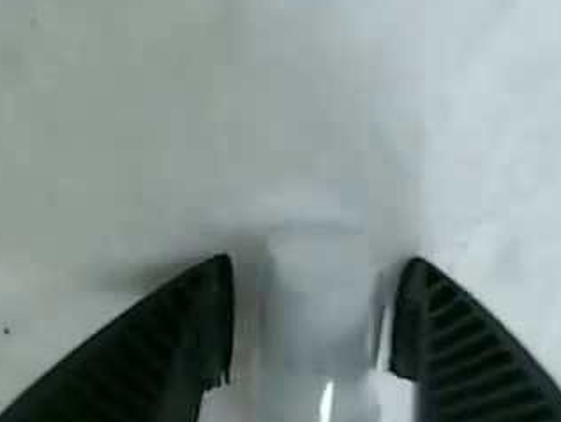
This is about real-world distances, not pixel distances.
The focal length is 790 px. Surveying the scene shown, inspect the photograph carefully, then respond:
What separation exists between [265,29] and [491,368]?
0.066m

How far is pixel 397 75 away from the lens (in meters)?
0.137

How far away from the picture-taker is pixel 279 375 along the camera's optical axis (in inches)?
5.40

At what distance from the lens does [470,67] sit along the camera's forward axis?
140mm

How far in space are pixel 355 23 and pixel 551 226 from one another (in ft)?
0.177

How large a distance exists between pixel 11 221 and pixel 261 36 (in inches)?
2.17

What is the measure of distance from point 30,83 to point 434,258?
0.078m

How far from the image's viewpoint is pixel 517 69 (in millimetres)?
141

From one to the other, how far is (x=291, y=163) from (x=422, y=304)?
0.114 feet

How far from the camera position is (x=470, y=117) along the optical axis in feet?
0.464

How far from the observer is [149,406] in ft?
0.344

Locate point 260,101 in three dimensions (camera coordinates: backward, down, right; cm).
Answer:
(-13.7, -1.9, -0.3)

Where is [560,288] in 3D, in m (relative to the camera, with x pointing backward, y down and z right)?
(-0.153, 0.015, 0.054)

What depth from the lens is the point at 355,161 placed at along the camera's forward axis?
0.461 ft

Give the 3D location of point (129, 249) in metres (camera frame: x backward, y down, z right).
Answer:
(-0.143, 0.007, -0.027)

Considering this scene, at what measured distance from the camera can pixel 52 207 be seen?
0.140m

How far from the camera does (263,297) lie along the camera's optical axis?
141 mm
